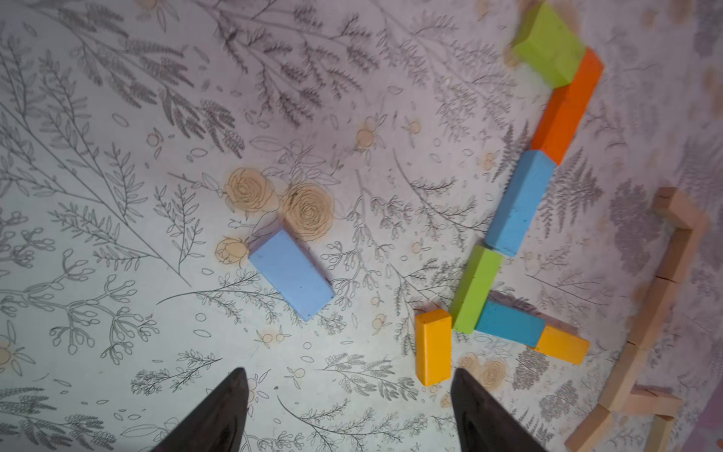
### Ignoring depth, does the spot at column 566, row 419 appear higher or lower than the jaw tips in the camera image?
lower

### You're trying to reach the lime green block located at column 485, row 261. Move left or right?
right

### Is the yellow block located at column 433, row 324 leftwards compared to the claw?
no

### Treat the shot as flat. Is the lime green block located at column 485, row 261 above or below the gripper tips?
above

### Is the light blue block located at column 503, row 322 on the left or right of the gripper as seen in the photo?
right

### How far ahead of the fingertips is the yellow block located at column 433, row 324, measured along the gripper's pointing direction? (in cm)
9.8

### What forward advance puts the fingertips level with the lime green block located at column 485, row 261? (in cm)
12.9

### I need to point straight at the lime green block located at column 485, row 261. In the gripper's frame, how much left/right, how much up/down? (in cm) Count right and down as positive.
[12.0, 3.4]

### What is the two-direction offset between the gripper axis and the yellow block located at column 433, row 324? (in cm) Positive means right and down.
[6.9, 7.3]

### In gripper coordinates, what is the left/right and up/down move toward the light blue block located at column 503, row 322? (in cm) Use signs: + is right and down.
[14.7, 9.4]

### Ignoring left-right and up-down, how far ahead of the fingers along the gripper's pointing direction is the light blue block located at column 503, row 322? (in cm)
12.0

